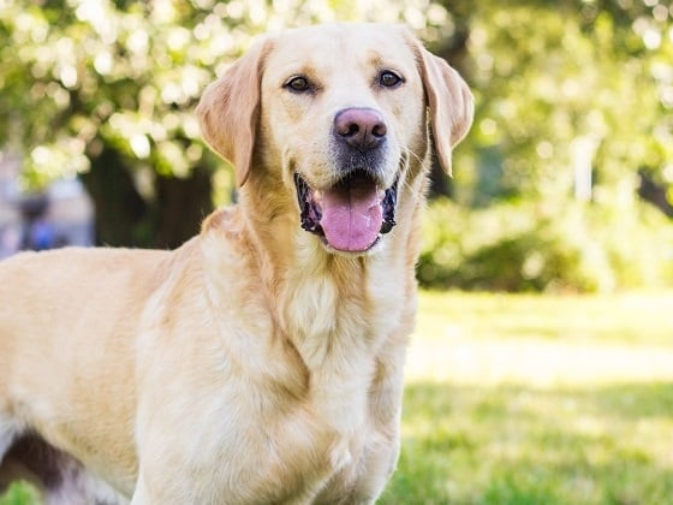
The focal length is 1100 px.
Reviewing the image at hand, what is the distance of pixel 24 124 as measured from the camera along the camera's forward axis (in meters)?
13.6

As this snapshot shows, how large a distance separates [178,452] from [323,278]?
2.25 feet

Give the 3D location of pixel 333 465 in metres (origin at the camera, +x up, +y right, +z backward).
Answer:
(-0.62, -0.01, -3.21)

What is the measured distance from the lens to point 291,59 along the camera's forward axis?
3479mm

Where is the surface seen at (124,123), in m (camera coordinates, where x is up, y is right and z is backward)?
(1.33, -2.19, -11.35)

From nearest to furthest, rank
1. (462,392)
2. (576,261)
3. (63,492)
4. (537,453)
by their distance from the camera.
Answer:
(63,492) < (537,453) < (462,392) < (576,261)

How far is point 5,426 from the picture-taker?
3809 mm

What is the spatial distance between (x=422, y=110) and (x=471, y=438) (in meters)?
2.88

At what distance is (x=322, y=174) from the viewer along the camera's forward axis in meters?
3.23

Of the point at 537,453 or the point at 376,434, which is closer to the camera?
the point at 376,434

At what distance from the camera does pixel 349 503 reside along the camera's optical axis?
11.3 ft

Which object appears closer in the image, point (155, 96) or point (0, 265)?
point (0, 265)

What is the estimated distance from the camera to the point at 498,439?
611 cm

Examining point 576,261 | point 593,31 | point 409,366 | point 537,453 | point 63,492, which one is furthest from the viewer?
point 576,261

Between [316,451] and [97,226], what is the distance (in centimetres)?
1478

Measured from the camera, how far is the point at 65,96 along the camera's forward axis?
1289 cm

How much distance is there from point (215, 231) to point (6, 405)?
0.98m

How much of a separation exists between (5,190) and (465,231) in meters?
39.4

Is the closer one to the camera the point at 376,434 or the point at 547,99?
the point at 376,434

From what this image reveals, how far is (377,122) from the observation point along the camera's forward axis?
3.21 meters

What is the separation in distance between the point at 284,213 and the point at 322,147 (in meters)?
0.28

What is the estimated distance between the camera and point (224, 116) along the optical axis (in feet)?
11.6

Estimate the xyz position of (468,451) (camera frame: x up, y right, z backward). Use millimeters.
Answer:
(-1048, 694, -5805)
